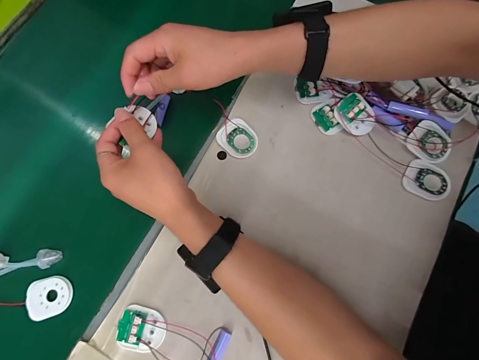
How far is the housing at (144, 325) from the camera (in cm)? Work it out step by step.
Edge pixels: (116, 330), (166, 330)
Actual size ≈ 6.0 cm
Size in the image = 166 - 116 = 50 px
Focal length ≈ 290 px
Depth = focal length · actual size / size in the image = 290 · 6.0 / 50 = 34.8 cm
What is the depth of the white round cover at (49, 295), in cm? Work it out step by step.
Edge pixels: (25, 297), (72, 297)
Actual size ≈ 6.0 cm
Size in the image = 72 - 25 = 47 px
Depth = focal length · actual size / size in the image = 290 · 6.0 / 47 = 37.0 cm
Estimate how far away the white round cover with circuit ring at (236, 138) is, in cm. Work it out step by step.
Edge pixels: (223, 125), (252, 153)
Actual size ≈ 5.7 cm
Size in the image = √((252 - 223)² + (153 - 125)²) = 40 px
Depth = focal length · actual size / size in the image = 290 · 5.7 / 40 = 41.3 cm
